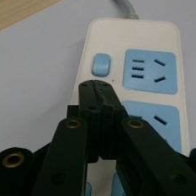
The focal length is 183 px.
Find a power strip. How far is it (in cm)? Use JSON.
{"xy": [137, 40], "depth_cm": 13.8}
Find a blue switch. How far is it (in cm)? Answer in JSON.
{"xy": [102, 65], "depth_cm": 12.8}
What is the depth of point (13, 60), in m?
0.178
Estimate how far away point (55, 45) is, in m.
0.183
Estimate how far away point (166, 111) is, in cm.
11.0
